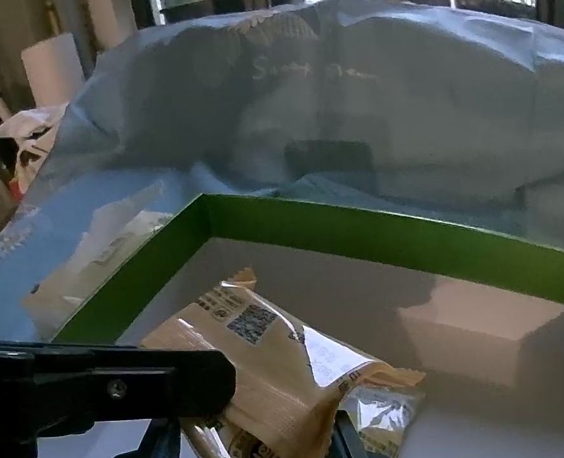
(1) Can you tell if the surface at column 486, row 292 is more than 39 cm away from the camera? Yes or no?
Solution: No
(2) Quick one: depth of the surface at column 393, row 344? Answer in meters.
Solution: 0.221 m
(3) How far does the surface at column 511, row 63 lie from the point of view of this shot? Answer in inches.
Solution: 13.5 in
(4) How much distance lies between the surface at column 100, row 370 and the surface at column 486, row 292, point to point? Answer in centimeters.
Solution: 20.7 cm
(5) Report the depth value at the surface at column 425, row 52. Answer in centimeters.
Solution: 38.8 cm
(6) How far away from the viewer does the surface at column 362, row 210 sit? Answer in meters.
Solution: 0.218 m
